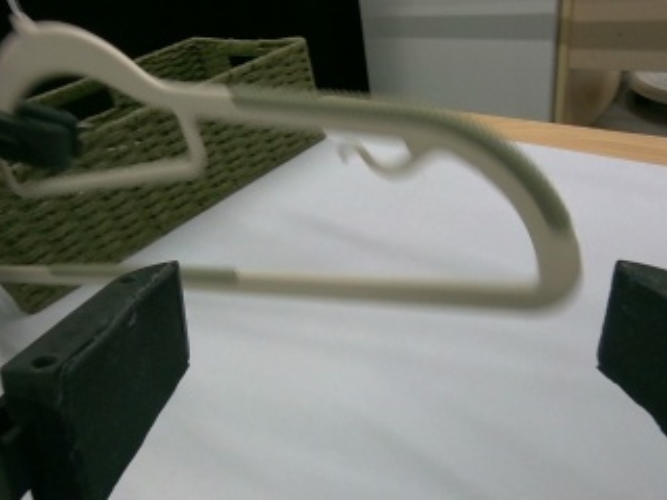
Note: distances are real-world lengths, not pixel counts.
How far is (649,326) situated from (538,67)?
1.545 m

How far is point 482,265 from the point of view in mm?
332

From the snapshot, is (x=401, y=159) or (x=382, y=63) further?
(x=382, y=63)

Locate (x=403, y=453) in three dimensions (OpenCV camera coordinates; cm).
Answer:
(3.7, 10.6, 23.5)

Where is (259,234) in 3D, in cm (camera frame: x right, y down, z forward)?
(-6.9, -1.5, 43.3)

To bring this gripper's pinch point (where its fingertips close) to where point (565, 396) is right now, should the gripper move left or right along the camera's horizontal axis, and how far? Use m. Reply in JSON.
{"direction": "right", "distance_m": 0.112}

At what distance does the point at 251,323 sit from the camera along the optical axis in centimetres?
33.9

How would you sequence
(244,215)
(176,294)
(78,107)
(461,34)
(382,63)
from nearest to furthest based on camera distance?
(176,294)
(244,215)
(78,107)
(461,34)
(382,63)

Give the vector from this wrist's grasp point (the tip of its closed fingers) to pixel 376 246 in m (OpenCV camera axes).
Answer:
(0.023, -0.009, 0.267)

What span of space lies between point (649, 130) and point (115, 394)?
1920 millimetres

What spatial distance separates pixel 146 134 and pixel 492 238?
12.74 inches

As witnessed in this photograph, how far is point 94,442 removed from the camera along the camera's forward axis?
0.066m

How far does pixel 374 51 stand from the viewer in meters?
1.725

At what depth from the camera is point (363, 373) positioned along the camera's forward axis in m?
0.280

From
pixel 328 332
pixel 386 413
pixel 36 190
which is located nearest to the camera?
pixel 386 413

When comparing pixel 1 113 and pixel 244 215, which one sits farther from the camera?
pixel 244 215

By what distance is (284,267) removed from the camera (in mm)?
383

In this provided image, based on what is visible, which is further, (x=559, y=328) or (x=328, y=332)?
(x=328, y=332)

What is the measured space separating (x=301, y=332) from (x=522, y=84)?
142.4 cm

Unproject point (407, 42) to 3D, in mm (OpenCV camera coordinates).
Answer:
(268, -748, 1618)

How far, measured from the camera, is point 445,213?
395 mm

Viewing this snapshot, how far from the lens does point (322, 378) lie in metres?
0.285

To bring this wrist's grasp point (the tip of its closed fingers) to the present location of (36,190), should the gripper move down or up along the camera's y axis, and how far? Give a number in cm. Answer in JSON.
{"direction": "up", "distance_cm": 5.3}

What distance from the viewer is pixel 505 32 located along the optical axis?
1.389m

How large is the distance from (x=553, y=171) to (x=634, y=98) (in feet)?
5.711

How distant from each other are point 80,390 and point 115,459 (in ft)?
0.052

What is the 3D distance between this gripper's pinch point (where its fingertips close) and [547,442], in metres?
0.170
